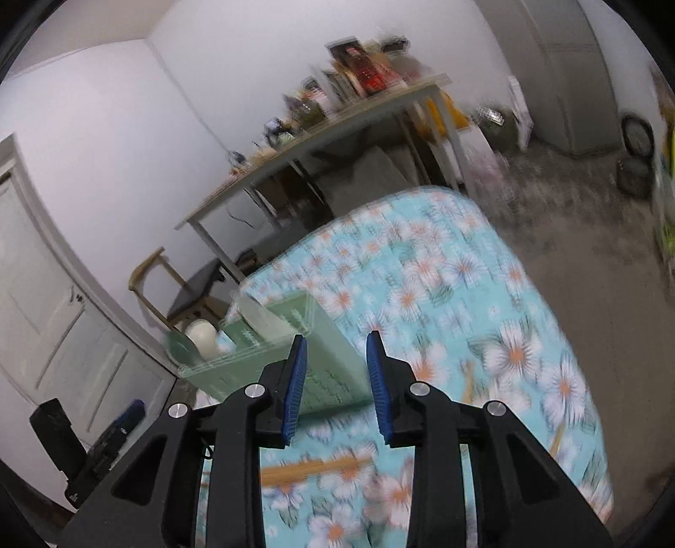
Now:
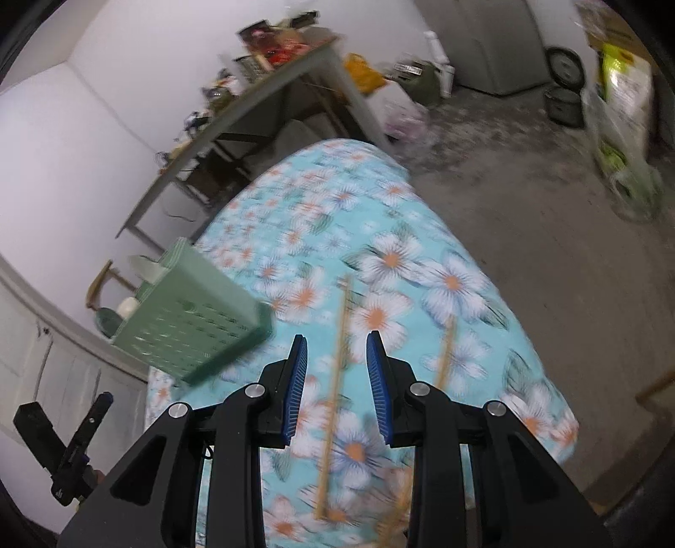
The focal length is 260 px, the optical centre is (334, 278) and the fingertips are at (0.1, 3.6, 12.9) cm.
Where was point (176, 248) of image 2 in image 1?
[307, 310]
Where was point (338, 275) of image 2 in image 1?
[461, 359]
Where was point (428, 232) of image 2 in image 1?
[549, 334]
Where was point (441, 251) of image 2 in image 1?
[558, 355]
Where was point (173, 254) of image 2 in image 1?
[306, 318]
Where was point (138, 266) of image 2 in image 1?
[246, 309]
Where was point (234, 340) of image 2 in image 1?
[337, 403]
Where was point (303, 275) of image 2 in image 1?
[421, 347]
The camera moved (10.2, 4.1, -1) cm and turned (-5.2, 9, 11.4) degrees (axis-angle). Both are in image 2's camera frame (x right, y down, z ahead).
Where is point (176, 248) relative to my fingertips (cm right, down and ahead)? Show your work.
Match in image 1: (307, 310)
Lens distortion: too large to triangulate
Estimated depth ≈ 23.9 cm
Right of the camera ≈ -16.8 cm
Down from the camera ≈ -3.2 cm
From the fingertips = (right, down, depth) - fingertips = (-16.8, -3.2, 23.9) - (0.1, 3.6, 12.9) = (-16.9, -6.8, 11.0) cm
Between the fingers? no
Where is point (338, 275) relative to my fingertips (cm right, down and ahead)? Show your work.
Match in image 1: (461, 359)
Lens distortion: too large to triangulate
Estimated depth ≈ 27.5 cm
Right of the camera = (x - centre x) * depth / focal length = (338 - 334) * 27.5 / 260 = 0.4 cm
Down from the camera = (y - centre y) * depth / focal length = (275 - 278) * 27.5 / 260 = -0.3 cm
From the fingertips = (right, down, depth) - fingertips = (0.4, -0.3, 27.5) - (0.1, 3.6, 12.9) = (0.3, -3.9, 14.6) cm
Between the fingers? no
